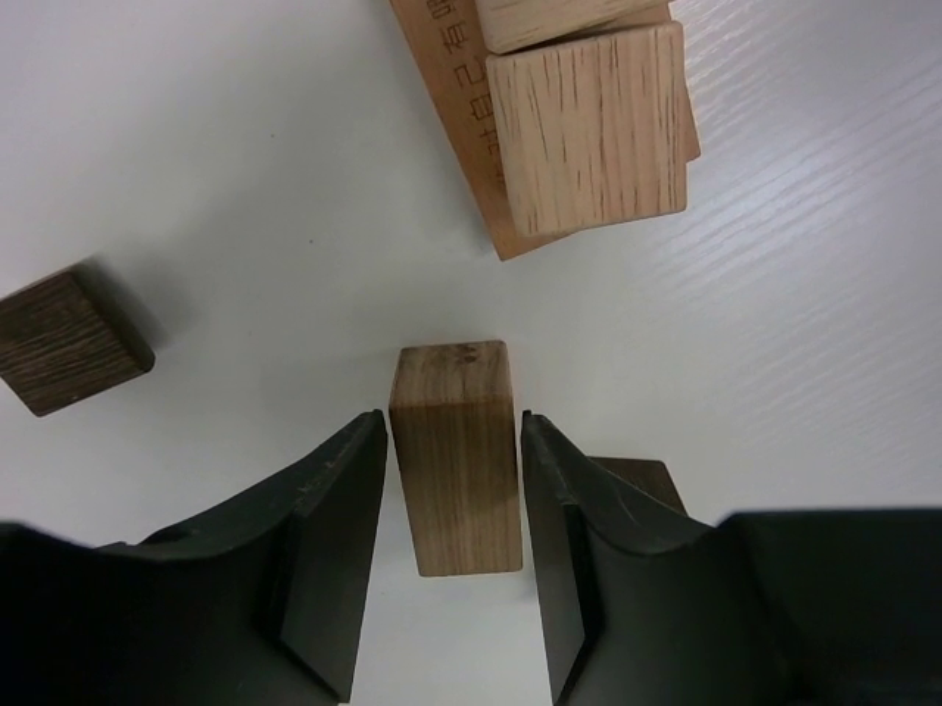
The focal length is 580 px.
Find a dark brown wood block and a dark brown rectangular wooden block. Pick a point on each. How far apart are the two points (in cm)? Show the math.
Dark brown wood block: pixel (69, 346), depth ≈ 14.0 cm
Dark brown rectangular wooden block: pixel (452, 397), depth ≈ 13.4 cm
Offset in the image plane ≈ 9.5 cm
Depth offset = 14.0 − 13.4 = 0.6 cm
Straight-line distance = √(offset in the image plane² + depth offset²) = √(9.5² + 0.6²) = 9.5 cm
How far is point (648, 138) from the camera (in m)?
0.093
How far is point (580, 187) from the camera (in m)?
0.097
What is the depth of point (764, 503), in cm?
18.8
